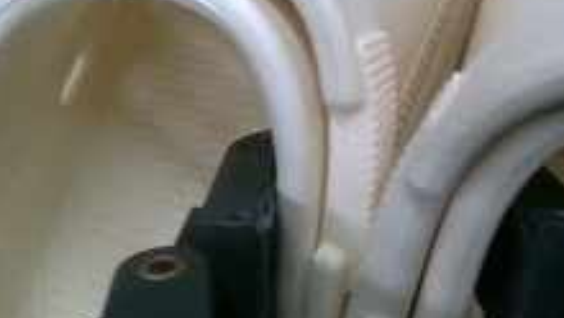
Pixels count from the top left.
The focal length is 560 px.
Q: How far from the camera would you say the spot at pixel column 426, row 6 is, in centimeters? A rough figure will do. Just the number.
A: 10
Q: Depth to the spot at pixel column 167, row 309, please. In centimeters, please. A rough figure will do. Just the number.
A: 6
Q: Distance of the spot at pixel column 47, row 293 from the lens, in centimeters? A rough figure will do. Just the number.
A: 18
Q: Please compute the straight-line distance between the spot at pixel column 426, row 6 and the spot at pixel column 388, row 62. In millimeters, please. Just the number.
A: 22
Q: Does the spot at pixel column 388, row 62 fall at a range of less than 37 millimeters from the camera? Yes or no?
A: No
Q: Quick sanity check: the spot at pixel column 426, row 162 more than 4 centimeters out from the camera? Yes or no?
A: Yes
